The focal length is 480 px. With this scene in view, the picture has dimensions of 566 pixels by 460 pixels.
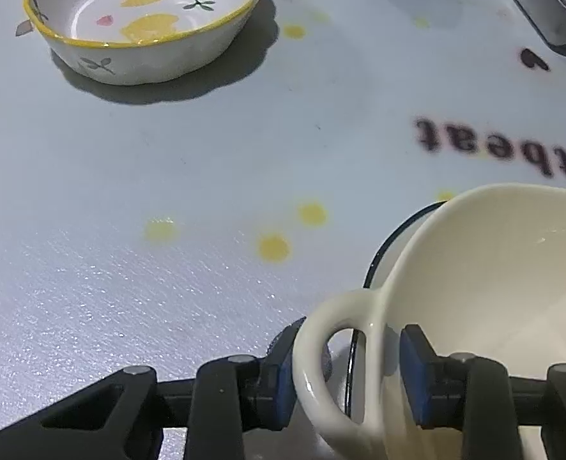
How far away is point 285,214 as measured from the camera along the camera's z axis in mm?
235

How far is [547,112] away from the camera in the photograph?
29.9 cm

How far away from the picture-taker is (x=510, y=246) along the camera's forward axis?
19.8 centimetres

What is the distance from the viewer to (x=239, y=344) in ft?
0.663

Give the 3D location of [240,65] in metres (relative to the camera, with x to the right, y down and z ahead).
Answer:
(-0.028, -0.099, 0.279)

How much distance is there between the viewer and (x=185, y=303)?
209 mm

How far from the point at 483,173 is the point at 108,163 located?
8.27 inches

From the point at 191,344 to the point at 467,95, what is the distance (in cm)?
23.1

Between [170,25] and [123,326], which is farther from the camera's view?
[170,25]

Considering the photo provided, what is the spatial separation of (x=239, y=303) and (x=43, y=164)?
0.130m

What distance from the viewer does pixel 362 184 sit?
24.8 cm

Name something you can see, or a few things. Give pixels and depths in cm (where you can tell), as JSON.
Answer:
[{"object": "cream two-handled bowl", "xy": [546, 304], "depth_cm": 20.2}, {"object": "dark-rimmed plate", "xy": [407, 228]}]

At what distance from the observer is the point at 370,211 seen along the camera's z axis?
0.241 metres

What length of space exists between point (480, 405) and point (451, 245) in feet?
0.369

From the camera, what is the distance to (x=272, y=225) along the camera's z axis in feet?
0.757

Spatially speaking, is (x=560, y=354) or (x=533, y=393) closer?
(x=533, y=393)

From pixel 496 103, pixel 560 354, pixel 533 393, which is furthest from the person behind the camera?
pixel 496 103

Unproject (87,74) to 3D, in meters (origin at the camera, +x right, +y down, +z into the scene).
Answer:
(-0.112, -0.086, 0.245)
